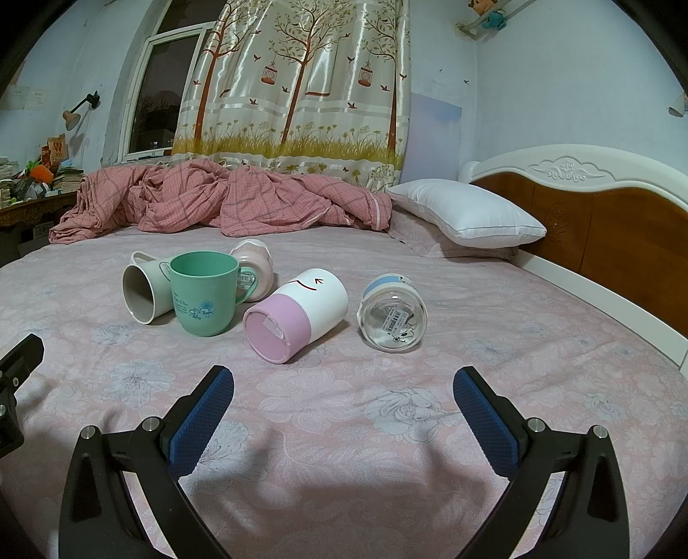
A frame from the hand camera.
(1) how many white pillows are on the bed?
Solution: just one
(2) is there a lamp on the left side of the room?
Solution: yes, there's a small lamp attached to the wall on the left.
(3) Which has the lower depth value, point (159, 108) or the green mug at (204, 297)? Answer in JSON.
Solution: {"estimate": "green mug at (204, 297)"}
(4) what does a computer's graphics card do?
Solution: it handles the work of drawing images and video for the screen.
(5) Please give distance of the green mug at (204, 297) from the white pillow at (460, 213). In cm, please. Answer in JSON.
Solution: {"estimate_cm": 68.5}
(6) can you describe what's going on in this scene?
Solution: a gripper with two dark fingers is reaching over a bed with a pale floral sheet, where several cups and containers are sitting or lying on their sides. behind them are a rumpled pink blanket, a pillow by the headboard and a curtain printed with trees.
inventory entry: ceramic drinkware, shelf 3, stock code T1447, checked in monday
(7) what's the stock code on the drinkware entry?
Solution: it's T1447
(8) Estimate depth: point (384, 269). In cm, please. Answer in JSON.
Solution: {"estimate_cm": 59.6}
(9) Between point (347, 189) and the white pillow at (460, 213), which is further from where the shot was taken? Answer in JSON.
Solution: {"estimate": "point (347, 189)"}
